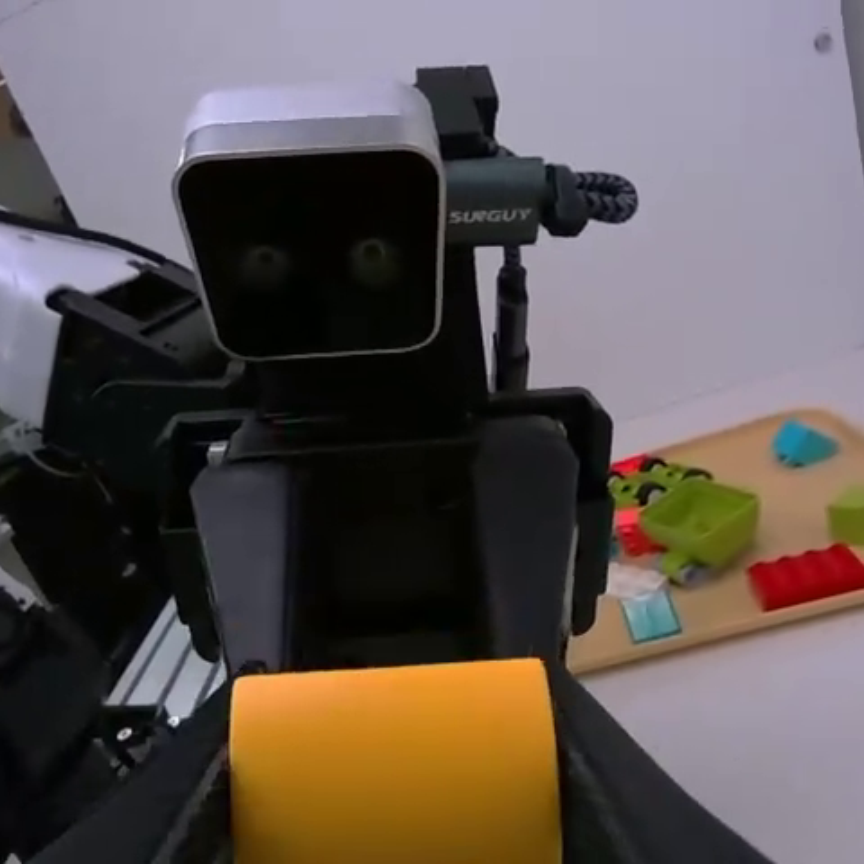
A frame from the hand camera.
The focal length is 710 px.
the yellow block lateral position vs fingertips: 0.1 centimeters right
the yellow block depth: 6.9 centimeters
